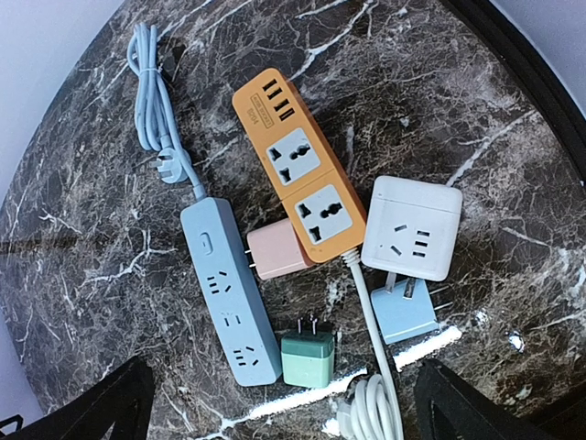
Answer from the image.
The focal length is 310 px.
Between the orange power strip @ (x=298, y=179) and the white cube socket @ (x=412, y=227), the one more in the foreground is the white cube socket.
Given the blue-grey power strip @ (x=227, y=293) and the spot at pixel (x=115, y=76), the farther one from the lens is the spot at pixel (x=115, y=76).
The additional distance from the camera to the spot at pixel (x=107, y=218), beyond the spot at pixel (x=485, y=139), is 6 inches.
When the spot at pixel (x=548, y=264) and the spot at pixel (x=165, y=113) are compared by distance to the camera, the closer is the spot at pixel (x=548, y=264).
